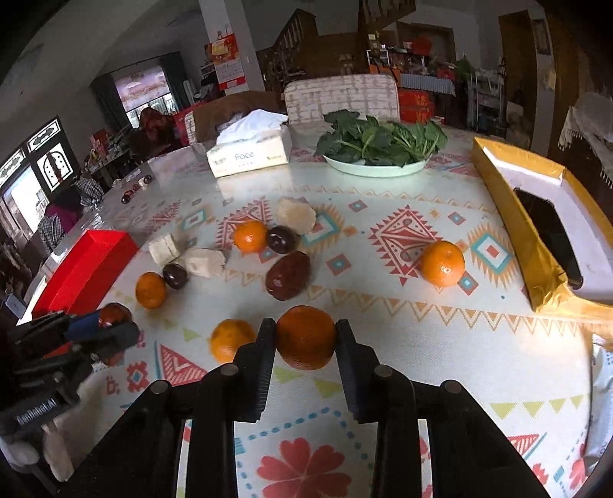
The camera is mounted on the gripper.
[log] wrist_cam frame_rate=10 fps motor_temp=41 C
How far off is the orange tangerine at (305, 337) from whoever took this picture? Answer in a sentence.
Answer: Relative to the camera, the orange tangerine at (305, 337) sits at a depth of 10 centimetres.
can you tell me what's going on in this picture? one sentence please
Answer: a black robot gripper is holding a small orange fruit over a dining table with a patterned tablecloth, with more fruit, a tissue box and a dish of leafy greens on it.
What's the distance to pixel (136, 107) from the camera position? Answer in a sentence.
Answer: The depth of pixel (136, 107) is 368 centimetres.
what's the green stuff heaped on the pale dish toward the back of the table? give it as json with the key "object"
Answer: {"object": "leafy greens"}
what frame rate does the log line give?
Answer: 10 fps
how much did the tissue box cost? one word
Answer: unknown
